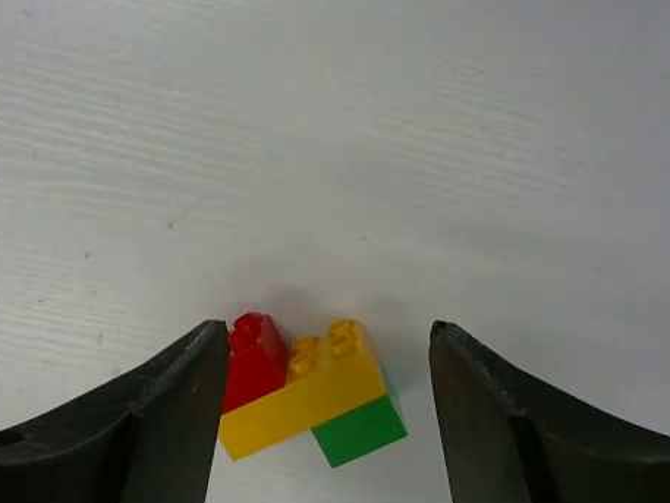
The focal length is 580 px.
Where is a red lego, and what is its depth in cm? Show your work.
Position in the image: (258, 364)
Opposite edges: (253, 401), (262, 315)
Size in the image = √((262 − 253)² + (401 − 315)²) = 86 px
Real size ≈ 3.3 cm
Distance from the camera = focal length × real size ÷ size in the image = 580 × 3.3 ÷ 86 = 22.3 cm
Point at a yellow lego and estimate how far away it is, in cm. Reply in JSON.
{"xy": [333, 379], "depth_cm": 20.4}
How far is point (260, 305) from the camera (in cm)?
22.9
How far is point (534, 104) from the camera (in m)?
0.212
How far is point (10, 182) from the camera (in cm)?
21.7
